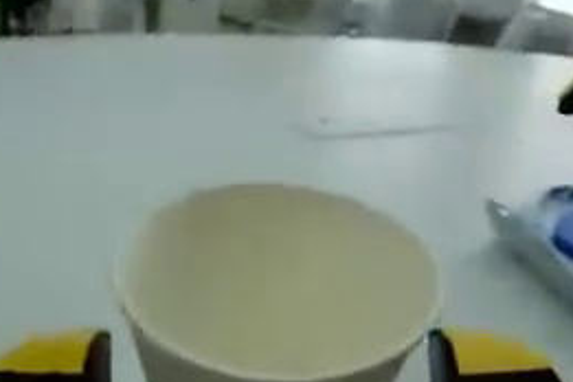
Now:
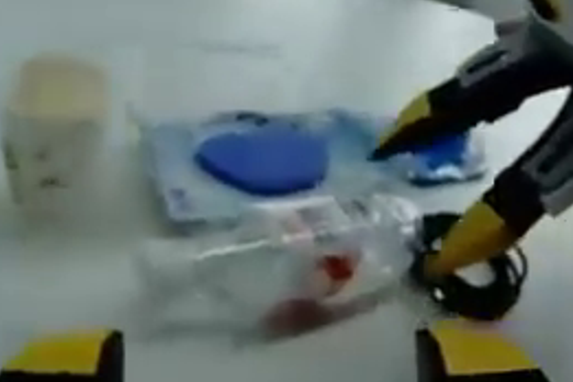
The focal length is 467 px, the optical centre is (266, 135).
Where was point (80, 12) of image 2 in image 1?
[290, 104]
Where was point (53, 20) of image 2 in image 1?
[270, 115]
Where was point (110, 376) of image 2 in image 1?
on the gripper
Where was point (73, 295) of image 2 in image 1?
out of view
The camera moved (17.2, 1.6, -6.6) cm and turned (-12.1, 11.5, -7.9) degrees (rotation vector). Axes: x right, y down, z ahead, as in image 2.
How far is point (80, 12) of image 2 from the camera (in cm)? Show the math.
Same point in image 1: (290, 104)
Lens distortion: too large to triangulate
Depth ≈ 53.3 cm
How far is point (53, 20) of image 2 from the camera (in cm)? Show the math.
Same point in image 1: (270, 115)
Lens distortion: too large to triangulate
Depth ≈ 49.0 cm
